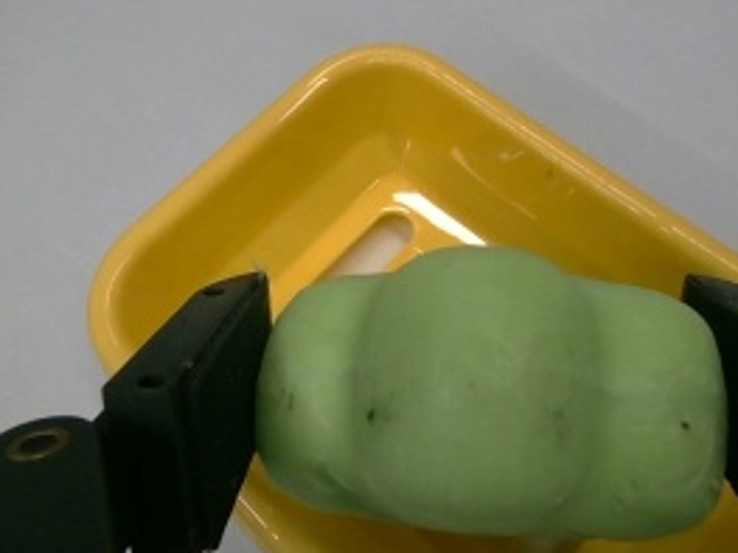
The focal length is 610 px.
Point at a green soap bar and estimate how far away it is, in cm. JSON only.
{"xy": [492, 388], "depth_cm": 6.3}
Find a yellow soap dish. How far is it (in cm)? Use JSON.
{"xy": [251, 237], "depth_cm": 14.0}
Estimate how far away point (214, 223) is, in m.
0.131
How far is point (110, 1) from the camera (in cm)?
20.1
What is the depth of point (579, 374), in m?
0.068
